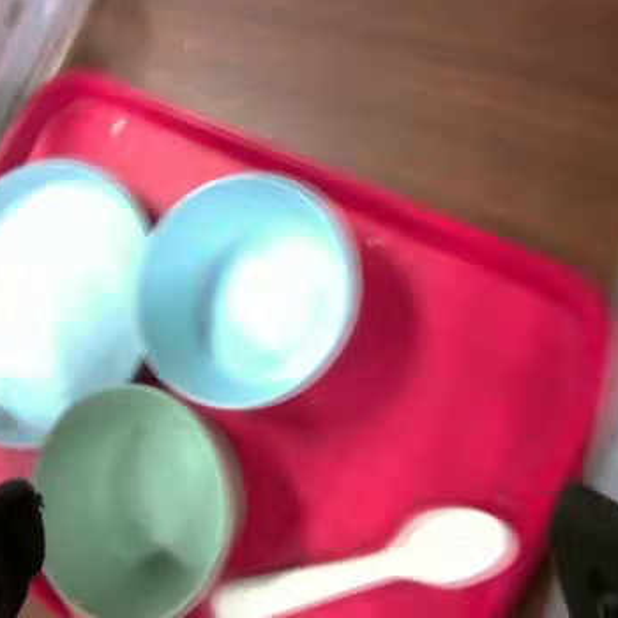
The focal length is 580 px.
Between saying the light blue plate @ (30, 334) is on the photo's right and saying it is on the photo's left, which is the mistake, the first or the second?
the first

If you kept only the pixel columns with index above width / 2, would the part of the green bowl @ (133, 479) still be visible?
no

